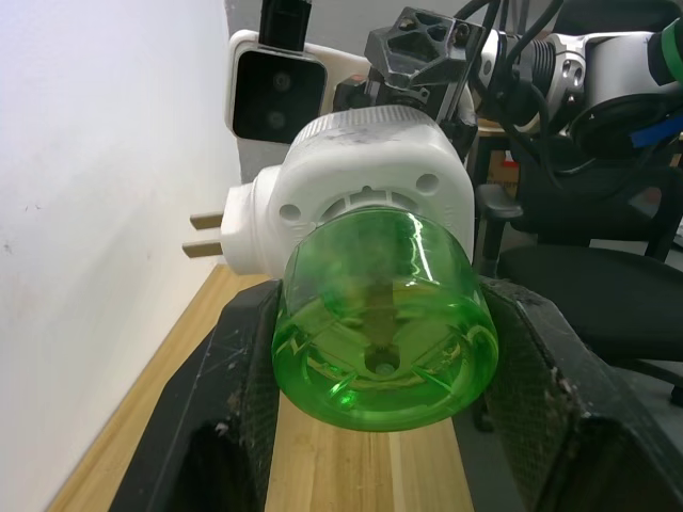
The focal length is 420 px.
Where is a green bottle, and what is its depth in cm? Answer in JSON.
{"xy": [385, 344], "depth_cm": 7.7}
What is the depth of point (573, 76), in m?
0.276
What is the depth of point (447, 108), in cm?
13.8
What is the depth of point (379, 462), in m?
0.302
